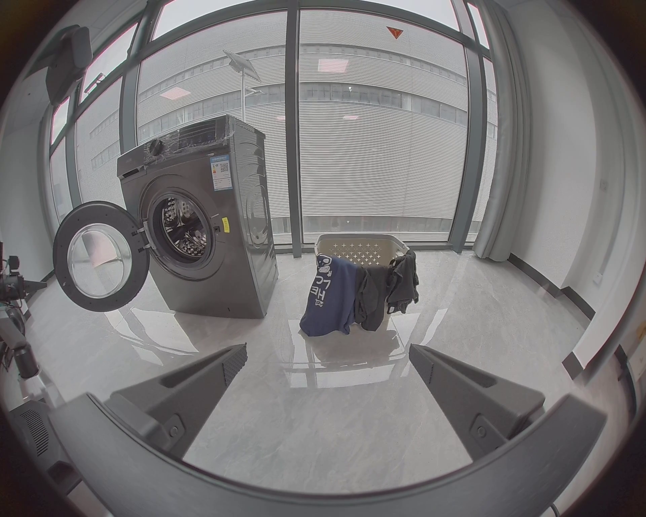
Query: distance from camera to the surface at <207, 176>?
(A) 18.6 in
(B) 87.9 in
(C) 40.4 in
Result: (A) 18.6 in
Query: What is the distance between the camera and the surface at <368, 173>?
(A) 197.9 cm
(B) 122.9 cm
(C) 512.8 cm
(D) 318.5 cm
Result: (B) 122.9 cm
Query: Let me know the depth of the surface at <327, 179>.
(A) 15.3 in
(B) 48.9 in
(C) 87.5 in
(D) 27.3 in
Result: (B) 48.9 in
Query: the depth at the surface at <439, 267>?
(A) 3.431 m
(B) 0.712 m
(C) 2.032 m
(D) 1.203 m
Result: (D) 1.203 m
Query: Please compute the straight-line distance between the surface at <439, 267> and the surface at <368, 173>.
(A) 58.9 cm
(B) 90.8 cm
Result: (B) 90.8 cm
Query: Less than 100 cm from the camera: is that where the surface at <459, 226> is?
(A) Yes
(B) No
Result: (B) No
